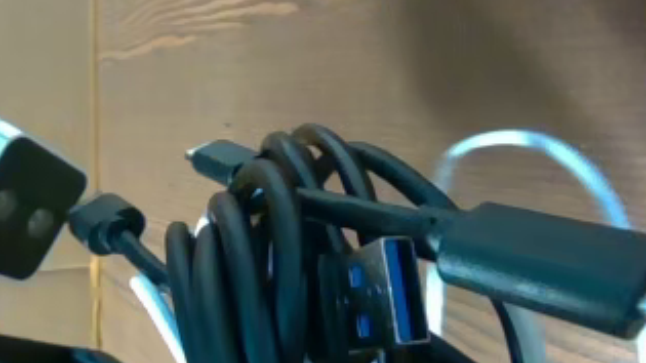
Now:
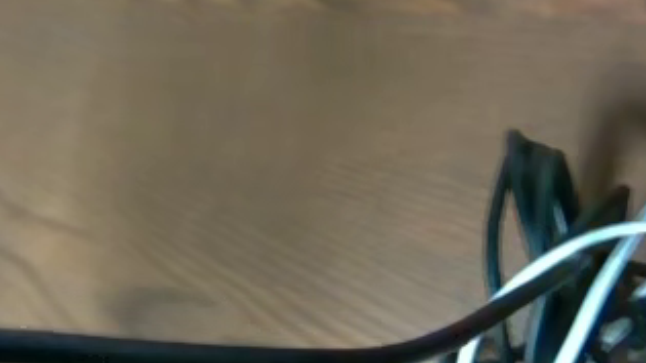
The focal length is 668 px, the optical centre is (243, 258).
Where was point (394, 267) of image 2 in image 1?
hidden
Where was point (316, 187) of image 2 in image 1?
[503, 177]
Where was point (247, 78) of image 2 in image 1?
[389, 73]
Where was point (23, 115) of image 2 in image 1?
[178, 170]
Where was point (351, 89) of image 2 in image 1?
[516, 50]
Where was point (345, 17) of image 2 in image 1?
out of view
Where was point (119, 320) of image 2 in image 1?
out of view
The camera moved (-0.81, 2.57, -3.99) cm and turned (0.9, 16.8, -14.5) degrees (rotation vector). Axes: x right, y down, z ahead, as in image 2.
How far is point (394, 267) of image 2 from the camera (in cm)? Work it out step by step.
Same point in image 1: hidden, so can't triangulate
Depth by eye ≈ 31.8 cm
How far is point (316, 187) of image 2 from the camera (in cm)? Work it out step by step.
Same point in image 1: (503, 177)
Lens distortion: small
With the camera's turn undone = (503, 177) rotated by (-0.9, -16.8, 14.5) degrees = (307, 232)
Disparity in y = 232 - 187 = 45 px
Pixels from centre = 232 - 258 = -26 px
Depth = (focal length * move down - pixels from centre * move ahead) / disparity = (668 * 2.57 - (-26) * (-3.99)) / 45 = (1716.76 - 103.74) / 45 = 1613.02 / 45 = 35.8 cm
